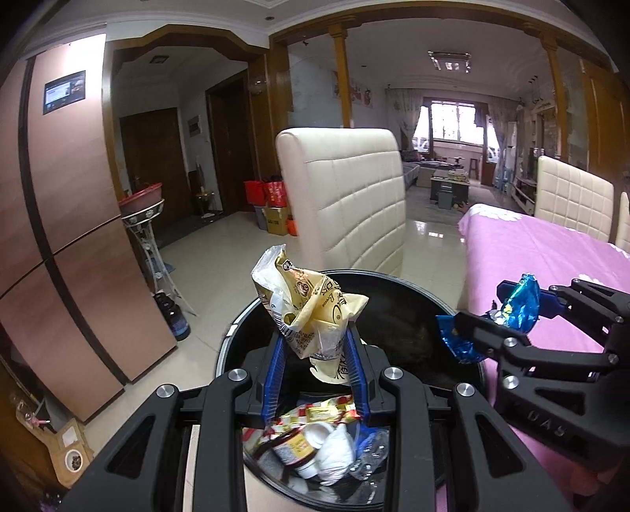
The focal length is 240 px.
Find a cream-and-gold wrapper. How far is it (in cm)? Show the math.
Pixel: (309, 308)
Opposite edges: (283, 334), (321, 273)
Apparent span = √((321 − 283)² + (334 − 273)²) = 72 px
True span ≈ 3.5 cm
Distance from the camera = focal length × true span ÷ apparent span = 240 × 3.5 ÷ 72 = 11.7 cm
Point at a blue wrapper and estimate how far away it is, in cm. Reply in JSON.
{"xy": [517, 313], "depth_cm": 10.9}
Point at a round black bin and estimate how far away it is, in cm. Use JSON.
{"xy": [397, 320], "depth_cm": 24.5}
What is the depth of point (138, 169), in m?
2.639
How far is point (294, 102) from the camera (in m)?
2.243
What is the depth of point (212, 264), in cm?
207.7
